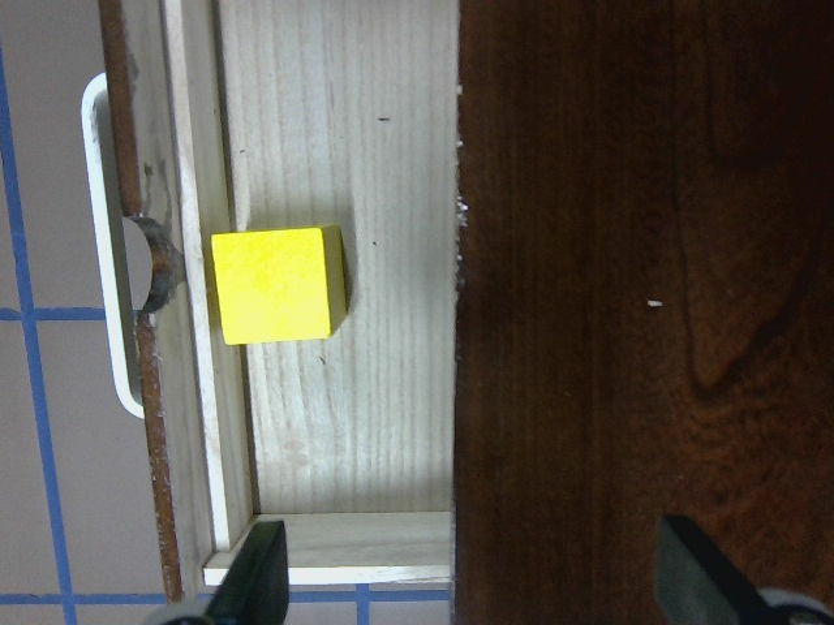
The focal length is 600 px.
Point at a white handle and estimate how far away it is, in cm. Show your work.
Position in the image: (99, 150)
Edges: (91, 81), (129, 411)
Span in pixels = √((129 − 91)² + (411 − 81)²) = 332 px
True span ≈ 15.6 cm
Depth = focal length × true span ÷ span in pixels = 600 × 15.6 ÷ 332 = 28.2 cm
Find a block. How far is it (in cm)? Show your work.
Position in the image: (279, 276)
Edges: (275, 230), (283, 340)
Span in pixels = √((283 − 275)² + (340 − 230)²) = 110 px
True span ≈ 4.9 cm
Depth = focal length × true span ÷ span in pixels = 600 × 4.9 ÷ 110 = 26.7 cm
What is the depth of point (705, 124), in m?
0.218
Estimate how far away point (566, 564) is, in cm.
25.2
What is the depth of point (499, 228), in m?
0.224
